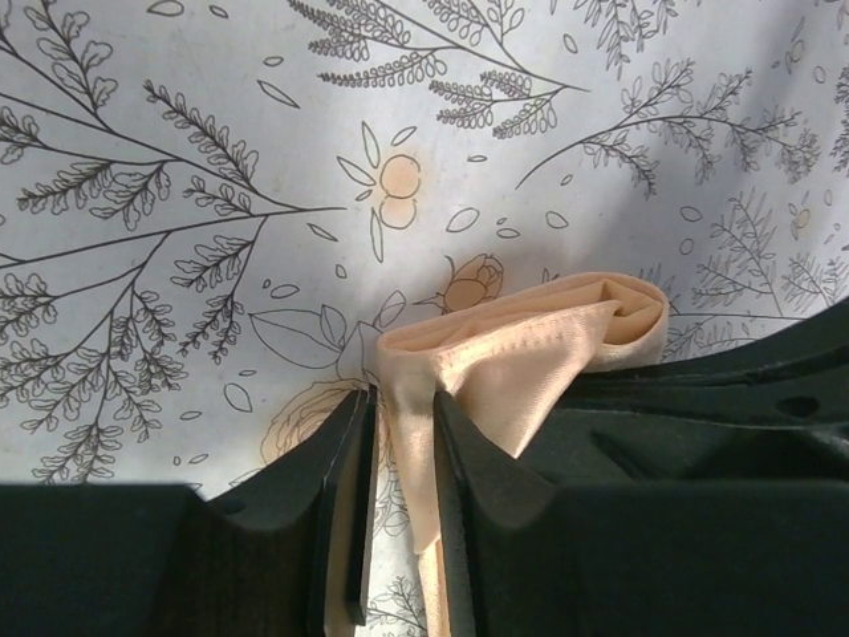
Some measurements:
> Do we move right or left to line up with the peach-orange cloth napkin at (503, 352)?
Right!
